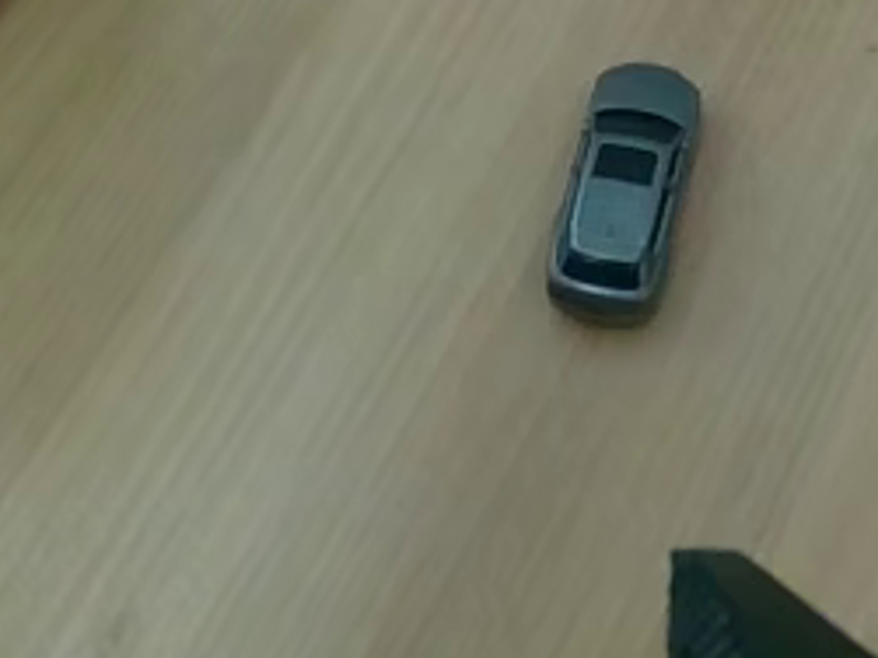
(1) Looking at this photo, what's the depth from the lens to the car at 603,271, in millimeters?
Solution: Close to 302 millimeters.
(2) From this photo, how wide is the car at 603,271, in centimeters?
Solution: 2.4 centimeters, roughly.
